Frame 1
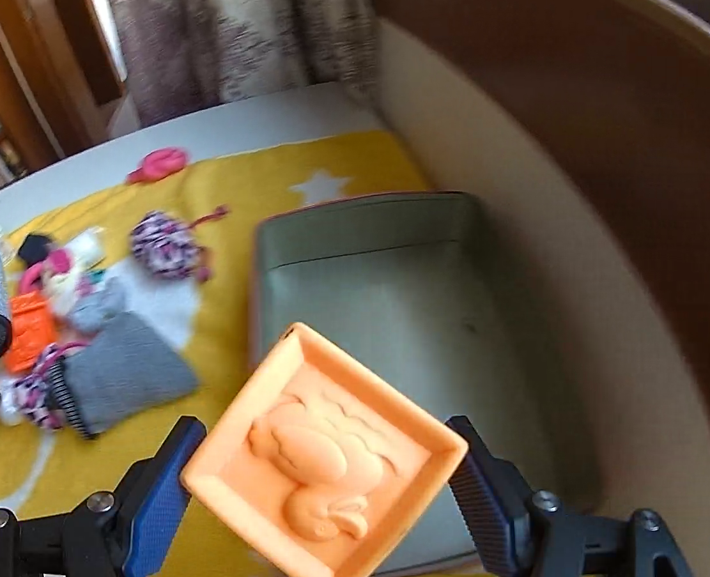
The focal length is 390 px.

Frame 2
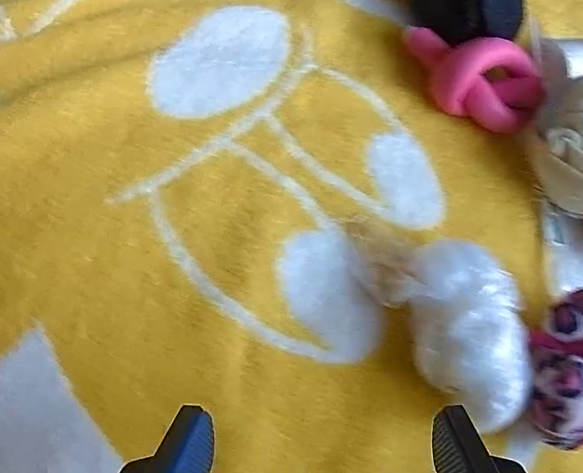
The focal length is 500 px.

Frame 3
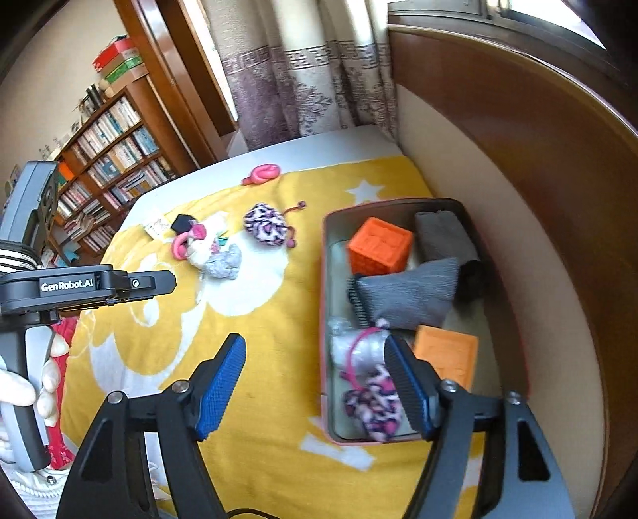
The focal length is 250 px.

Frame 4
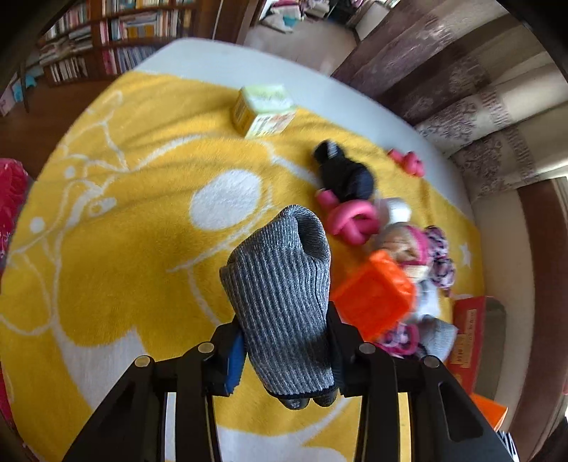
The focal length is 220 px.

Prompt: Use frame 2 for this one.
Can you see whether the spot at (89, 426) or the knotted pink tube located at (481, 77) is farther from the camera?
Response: the knotted pink tube located at (481, 77)

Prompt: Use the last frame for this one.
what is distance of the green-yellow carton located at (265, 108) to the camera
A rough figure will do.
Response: 19 cm

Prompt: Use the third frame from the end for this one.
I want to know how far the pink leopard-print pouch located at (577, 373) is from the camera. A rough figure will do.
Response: 16 cm

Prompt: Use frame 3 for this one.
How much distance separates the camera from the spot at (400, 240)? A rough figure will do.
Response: 23 cm

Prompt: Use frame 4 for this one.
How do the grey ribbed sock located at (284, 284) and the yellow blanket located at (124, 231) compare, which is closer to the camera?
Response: the grey ribbed sock

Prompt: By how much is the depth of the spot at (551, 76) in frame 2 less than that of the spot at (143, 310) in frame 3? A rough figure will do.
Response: 10 cm

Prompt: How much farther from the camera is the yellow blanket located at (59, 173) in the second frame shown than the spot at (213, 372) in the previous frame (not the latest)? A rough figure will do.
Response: 12 cm

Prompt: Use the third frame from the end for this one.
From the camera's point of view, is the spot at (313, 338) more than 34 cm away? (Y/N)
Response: N

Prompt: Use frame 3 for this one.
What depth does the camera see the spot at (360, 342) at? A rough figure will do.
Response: 20 cm

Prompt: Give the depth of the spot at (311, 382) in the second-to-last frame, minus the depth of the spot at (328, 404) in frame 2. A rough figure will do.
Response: 5 cm

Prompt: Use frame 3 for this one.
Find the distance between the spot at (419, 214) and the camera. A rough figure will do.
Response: 27 cm

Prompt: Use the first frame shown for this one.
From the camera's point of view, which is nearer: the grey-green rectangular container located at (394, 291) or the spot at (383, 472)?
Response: the spot at (383, 472)

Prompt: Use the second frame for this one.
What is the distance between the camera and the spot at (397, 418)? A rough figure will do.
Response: 19 cm

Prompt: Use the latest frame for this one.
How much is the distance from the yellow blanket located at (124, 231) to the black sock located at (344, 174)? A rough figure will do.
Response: 22 cm

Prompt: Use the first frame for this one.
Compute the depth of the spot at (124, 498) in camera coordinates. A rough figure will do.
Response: 7 cm

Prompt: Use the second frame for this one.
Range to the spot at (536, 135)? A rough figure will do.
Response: 21 cm

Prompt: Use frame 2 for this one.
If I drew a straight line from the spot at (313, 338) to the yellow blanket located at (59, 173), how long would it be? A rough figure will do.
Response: 13 cm

